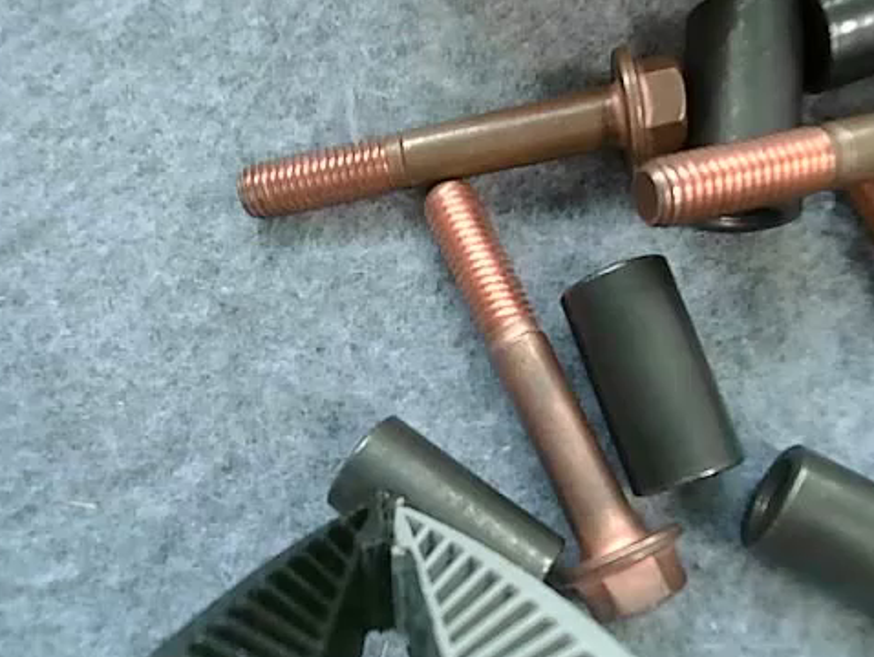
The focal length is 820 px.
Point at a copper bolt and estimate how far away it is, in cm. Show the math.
Pixel: (629, 570)
Endpoints: (447, 261), (655, 605)
Apparent size = √((655 - 447)² + (605 - 261)²) = 402 px
Real size ≈ 6.3 cm
Depth = focal length · real size / apparent size = 820 · 6.3 / 402 = 12.9 cm
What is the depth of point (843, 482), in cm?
11.9
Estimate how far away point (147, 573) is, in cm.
14.3
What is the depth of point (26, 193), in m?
0.154
